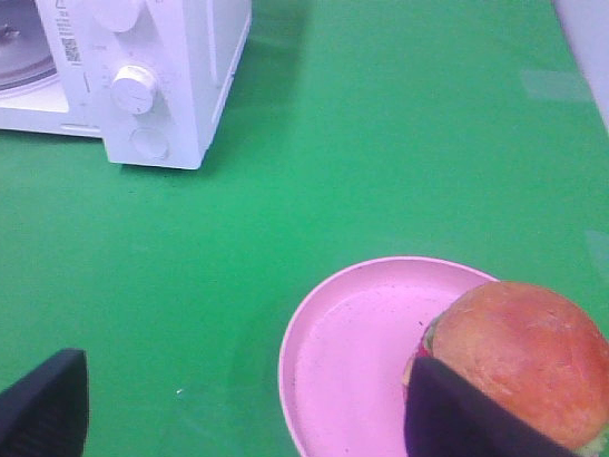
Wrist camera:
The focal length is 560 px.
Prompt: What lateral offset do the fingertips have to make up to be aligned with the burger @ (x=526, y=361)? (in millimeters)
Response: Should be 154 mm to the right.

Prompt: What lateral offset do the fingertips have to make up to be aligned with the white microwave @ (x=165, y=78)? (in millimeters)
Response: Should be 64 mm to the left.

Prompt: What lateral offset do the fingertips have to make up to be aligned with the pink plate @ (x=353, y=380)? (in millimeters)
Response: Should be 78 mm to the right.

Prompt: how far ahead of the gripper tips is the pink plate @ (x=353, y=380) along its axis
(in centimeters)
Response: Roughly 24.1 cm ahead of the tips.

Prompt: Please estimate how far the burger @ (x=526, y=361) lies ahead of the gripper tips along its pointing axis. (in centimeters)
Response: 16.2 cm ahead.

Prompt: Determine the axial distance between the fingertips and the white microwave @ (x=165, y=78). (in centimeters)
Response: I'd say 37.6 cm.

